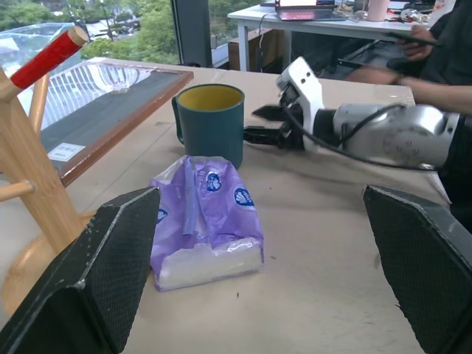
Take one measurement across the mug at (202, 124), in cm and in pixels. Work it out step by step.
Real size ≈ 7.8 cm
Endpoints: (177, 124), (242, 126)
Apparent size = √((242 − 177)² + (126 − 124)²) = 65 px
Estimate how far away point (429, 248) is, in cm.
6.7
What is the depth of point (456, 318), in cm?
6.0
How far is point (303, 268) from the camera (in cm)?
26.4
